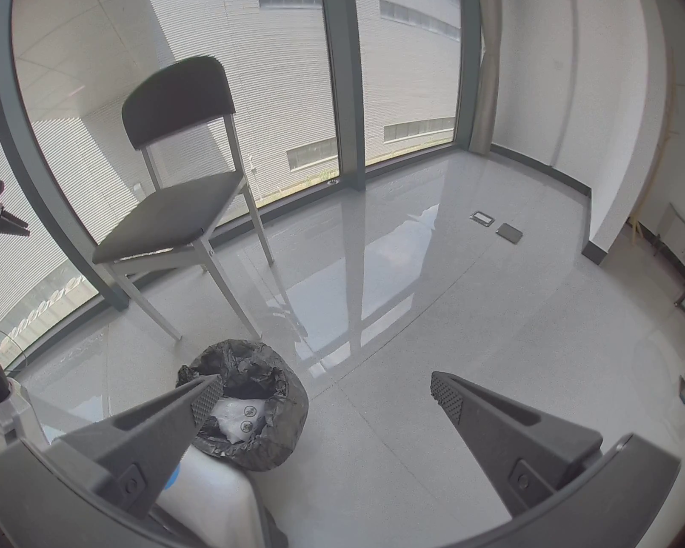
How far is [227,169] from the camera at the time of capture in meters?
0.920

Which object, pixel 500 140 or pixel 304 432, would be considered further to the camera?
pixel 500 140

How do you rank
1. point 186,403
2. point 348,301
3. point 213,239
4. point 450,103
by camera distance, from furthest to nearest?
point 450,103, point 213,239, point 348,301, point 186,403

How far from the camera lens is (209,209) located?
1.376ft

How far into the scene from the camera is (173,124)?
0.455m

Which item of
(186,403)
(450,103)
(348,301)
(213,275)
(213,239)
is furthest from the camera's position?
(450,103)

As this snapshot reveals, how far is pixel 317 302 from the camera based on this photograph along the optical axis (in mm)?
778

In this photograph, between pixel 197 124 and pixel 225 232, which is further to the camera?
pixel 225 232

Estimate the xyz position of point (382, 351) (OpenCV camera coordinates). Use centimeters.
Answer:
(12.2, 23.3, 64.3)

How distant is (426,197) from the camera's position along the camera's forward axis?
1.245 metres

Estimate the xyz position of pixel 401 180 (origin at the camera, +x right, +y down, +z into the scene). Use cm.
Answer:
(40.4, -62.8, 140.6)

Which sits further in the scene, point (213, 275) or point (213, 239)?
point (213, 239)

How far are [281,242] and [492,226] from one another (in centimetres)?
109.4

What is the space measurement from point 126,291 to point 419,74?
2.105 metres

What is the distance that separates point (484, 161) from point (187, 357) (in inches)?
99.07

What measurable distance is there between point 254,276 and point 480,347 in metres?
0.877

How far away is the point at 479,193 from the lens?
1275 mm

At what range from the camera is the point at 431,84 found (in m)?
1.357

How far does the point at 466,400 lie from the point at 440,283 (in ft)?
2.627

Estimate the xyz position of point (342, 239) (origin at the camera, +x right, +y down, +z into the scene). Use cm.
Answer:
(0.0, -15.8, 100.9)

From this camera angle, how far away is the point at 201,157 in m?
0.807

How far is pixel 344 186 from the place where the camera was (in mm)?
1335

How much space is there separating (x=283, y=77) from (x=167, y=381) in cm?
138.5
